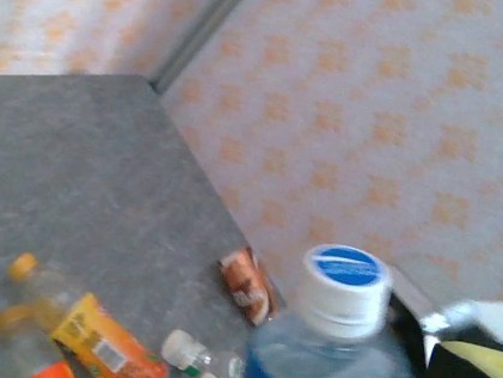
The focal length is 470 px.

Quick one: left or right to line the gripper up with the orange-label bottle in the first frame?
left
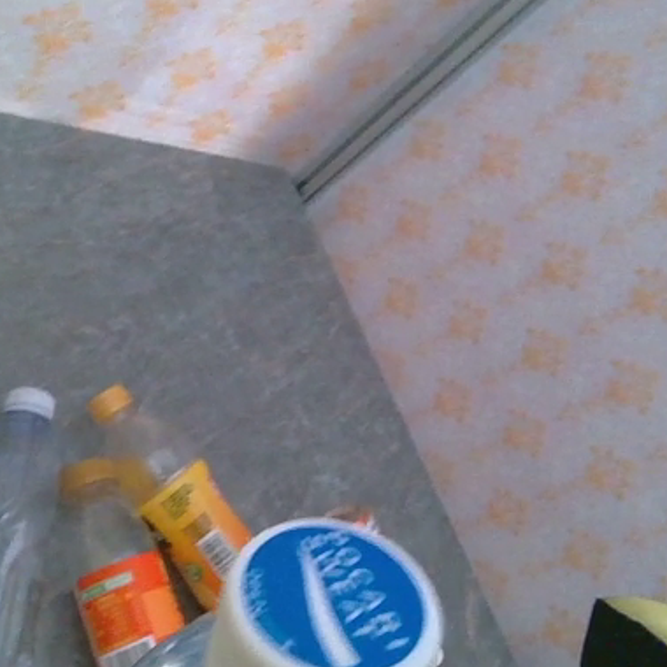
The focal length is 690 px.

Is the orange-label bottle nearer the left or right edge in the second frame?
left
